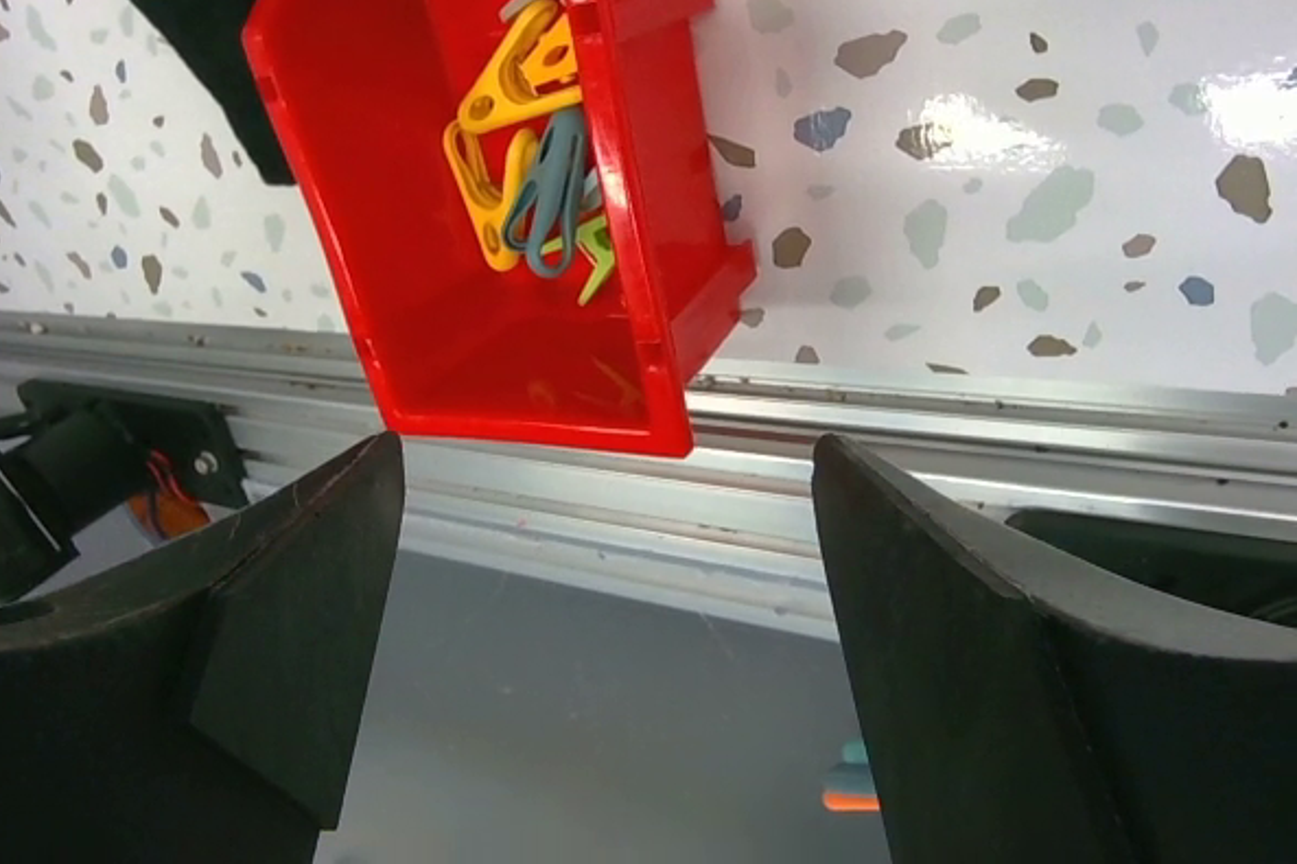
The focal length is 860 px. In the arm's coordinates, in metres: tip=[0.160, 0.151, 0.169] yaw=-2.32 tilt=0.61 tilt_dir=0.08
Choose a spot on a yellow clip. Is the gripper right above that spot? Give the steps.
Yellow clip: pixel (501, 99)
Where the gripper would land: (841, 204)
Offset right in the picture ≈ -0.115 m
Offset up in the picture ≈ 0.027 m
Picture right, in the arm's axes = (cos(yaw), sin(yaw)) = (cos(-2.32), sin(-2.32)) = (-0.681, -0.732)
Picture up, in the arm's axes = (-sin(yaw), cos(yaw)) = (0.732, -0.681)
Move = offset right × picture right + offset up × picture up = -0.115 × (-0.681, -0.732) + 0.027 × (0.732, -0.681) = (0.098, 0.066) m
New position = tip + move = (0.160, 0.151) + (0.098, 0.066) = (0.258, 0.217) m
Length of the move = √(0.098² + 0.066²) = 0.118 m
Lined up (within 0.02 m)? 0.118 ≥ 0.02, so no
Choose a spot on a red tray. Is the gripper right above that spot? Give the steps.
Red tray: pixel (375, 27)
Where the gripper would land: (841, 204)
Offset right in the picture ≈ -0.153 m
Offset up in the picture ≈ 0.050 m
Picture right, in the arm's axes = (cos(yaw), sin(yaw)) = (cos(-2.32), sin(-2.32)) = (-0.681, -0.732)
Picture up, in the arm's axes = (-sin(yaw), cos(yaw)) = (0.732, -0.681)
Move = offset right × picture right + offset up × picture up = -0.153 × (-0.681, -0.732) + 0.050 × (0.732, -0.681) = (0.141, 0.078) m
New position = tip + move = (0.160, 0.151) + (0.141, 0.078) = (0.301, 0.229) m
Length of the move = √(0.141² + 0.078²) = 0.161 m
Lined up (within 0.02 m)? 0.161 ≥ 0.02, so no
